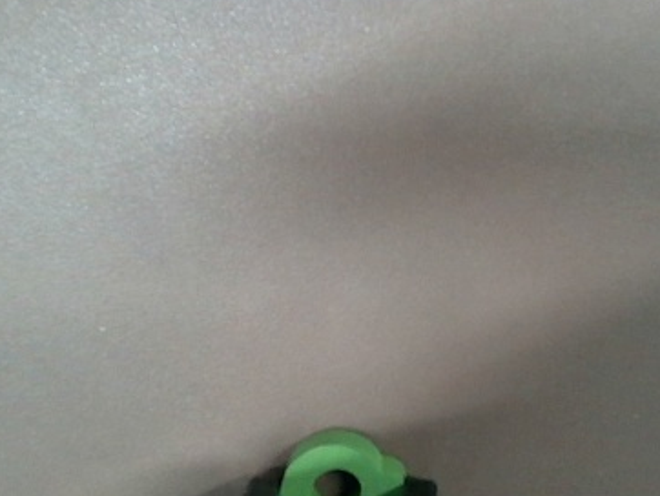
how far is the spot at <4, 460> from the spot at <257, 165> in real life
9cm.
distance camera the spot at <267, 436>
16cm.
camera to the spot at <409, 252> distance pls
15cm.
Quick one: depth of the spot at <194, 416>?
16cm.
The spot at <553, 135> is how far from the camera?
14cm.
Tell me the distance from the camera to the spot at <81, 367>.
16cm.
